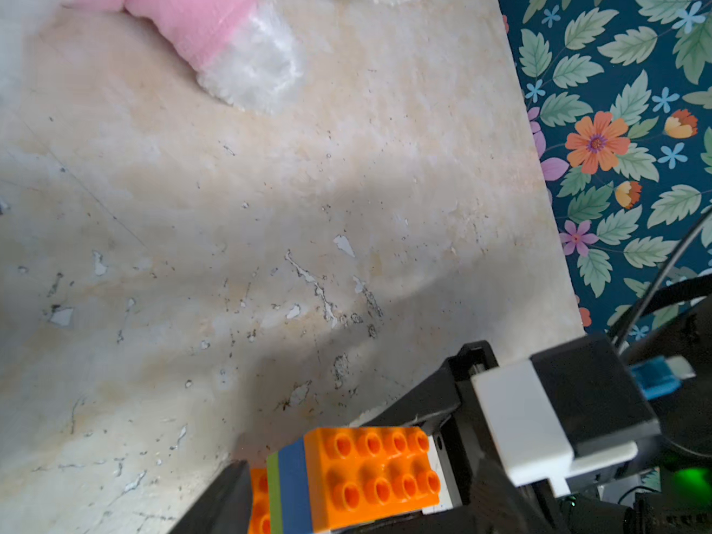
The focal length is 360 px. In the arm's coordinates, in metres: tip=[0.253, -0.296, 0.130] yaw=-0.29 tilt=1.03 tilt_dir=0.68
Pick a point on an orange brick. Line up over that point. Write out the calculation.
Orange brick: at (372, 477)
Spot straight below the gripper: (202, 445)
Gap right in the image ≈ 0.024 m
Gap up in the image ≈ -0.004 m
Image right, in the arm's axes = (cos(yaw), sin(yaw)) = (cos(-0.29), sin(-0.29)) = (0.958, -0.286)
Image up, in the arm's axes = (-sin(yaw), cos(yaw)) = (0.286, 0.958)
Move = gap right × image right + gap up × image up = 0.024 × (0.958, -0.286) + (-0.004) × (0.286, 0.958) = (0.022, -0.011) m
Target = tip + move = (0.253, -0.296) + (0.022, -0.011) = (0.275, -0.307) m
Length of the move = √(0.022² + (-0.011)²) = 0.025 m
Lined up already (within 0.02 m)? 0.025 ≥ 0.02, so no
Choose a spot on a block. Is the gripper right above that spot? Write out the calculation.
Block: at (289, 486)
Spot straight below the gripper: (202, 445)
Gap right in the image ≈ 0.004 m
Gap up in the image ≈ -0.007 m
Image right, in the arm's axes = (cos(yaw), sin(yaw)) = (cos(-0.29), sin(-0.29)) = (0.958, -0.286)
Image up, in the arm's axes = (-sin(yaw), cos(yaw)) = (0.286, 0.958)
Move = gap right × image right + gap up × image up = 0.004 × (0.958, -0.286) + (-0.007) × (0.286, 0.958) = (0.002, -0.008) m
Target = tip + move = (0.253, -0.296) + (0.002, -0.008) = (0.255, -0.304) m
Length of the move = √(0.002² + (-0.008)²) = 0.008 m
Lined up (within 0.02 m)? 0.008 < 0.02, so yes
